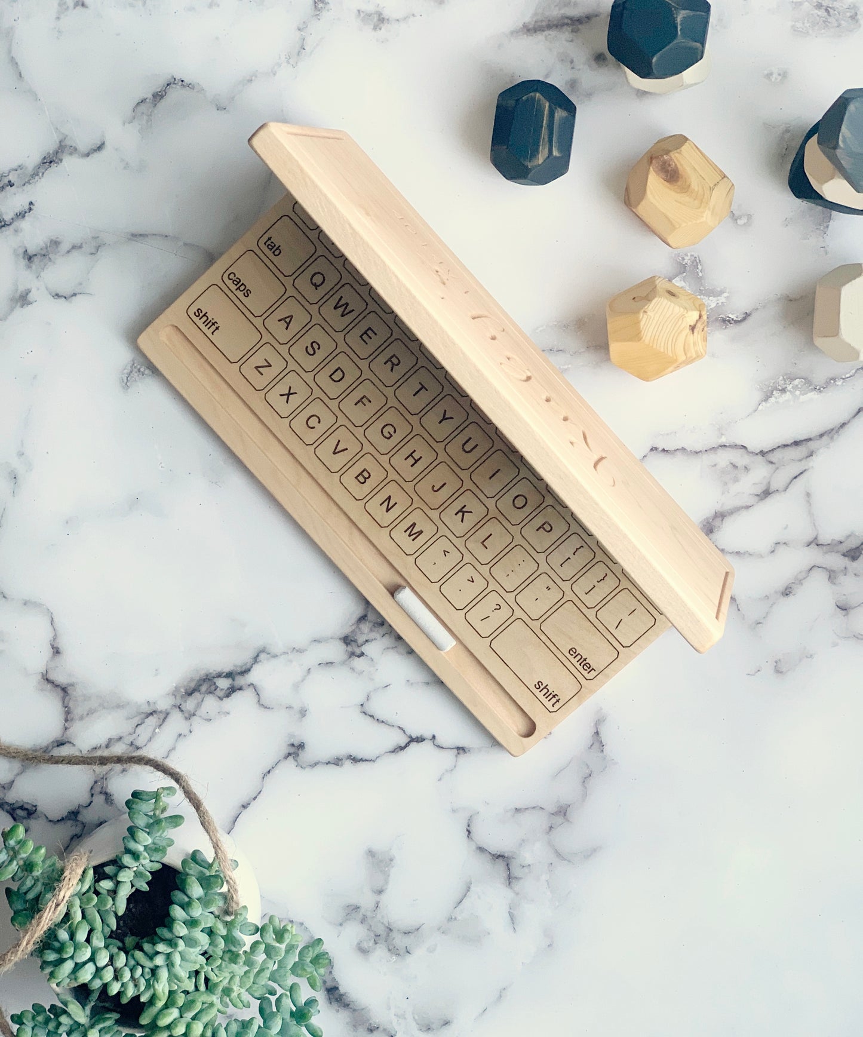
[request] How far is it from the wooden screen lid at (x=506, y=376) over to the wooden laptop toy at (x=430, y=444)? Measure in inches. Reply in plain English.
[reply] Around 3.2 in, point to point.
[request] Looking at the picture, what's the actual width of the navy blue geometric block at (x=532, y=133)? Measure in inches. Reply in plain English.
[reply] My estimate is 1.4 in.
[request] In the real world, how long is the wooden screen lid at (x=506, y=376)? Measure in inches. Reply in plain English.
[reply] It measures roughly 10.8 in.
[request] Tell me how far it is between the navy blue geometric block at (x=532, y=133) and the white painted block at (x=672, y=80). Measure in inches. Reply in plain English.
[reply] Roughly 2.7 in in a straight line.
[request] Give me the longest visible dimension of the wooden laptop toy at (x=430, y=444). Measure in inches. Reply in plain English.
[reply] Maybe 12.0 in.
